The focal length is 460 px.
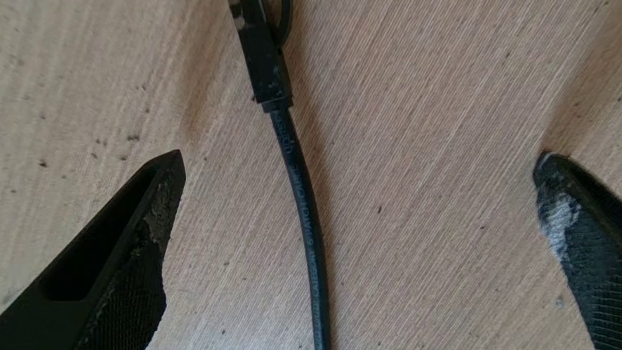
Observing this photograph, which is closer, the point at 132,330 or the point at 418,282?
the point at 132,330

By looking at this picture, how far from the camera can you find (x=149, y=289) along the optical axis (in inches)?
3.67

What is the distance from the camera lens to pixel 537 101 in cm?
13.1

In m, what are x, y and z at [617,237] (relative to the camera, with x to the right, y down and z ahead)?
(0.058, 0.012, 0.084)

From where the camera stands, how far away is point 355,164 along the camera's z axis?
14.1cm

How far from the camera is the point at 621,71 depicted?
0.412 feet

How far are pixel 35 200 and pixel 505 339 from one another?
6.52 inches

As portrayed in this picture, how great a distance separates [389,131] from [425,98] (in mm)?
14

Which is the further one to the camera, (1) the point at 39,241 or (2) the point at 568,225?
(1) the point at 39,241

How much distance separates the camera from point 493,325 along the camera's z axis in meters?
0.151

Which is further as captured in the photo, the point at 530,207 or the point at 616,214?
the point at 530,207

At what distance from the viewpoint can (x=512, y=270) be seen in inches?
5.72

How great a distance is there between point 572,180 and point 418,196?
0.162 ft

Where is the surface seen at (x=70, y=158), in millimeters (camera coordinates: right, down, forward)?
(-77, -5, 148)

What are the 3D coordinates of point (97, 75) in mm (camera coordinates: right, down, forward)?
(-64, -30, 139)

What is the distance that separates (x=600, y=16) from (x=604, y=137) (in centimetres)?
3.4

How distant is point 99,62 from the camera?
13.8 cm

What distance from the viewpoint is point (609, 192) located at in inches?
3.80

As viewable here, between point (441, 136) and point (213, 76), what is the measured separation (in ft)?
0.230

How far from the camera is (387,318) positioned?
156mm
